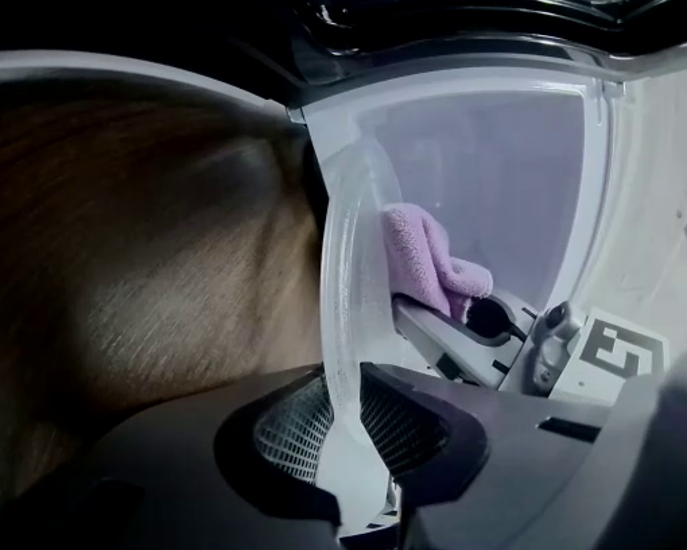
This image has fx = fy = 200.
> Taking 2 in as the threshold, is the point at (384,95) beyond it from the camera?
yes
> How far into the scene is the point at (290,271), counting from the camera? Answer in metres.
Its depth is about 0.135 m.
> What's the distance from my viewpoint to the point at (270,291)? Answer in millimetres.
About 114 mm from the camera.
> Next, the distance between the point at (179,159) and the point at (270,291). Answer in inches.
About 3.1 in, straight-line.
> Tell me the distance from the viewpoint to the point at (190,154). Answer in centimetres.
Roughly 6.4 cm.
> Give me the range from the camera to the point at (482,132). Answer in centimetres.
The camera is 25.5 cm from the point at (482,132).
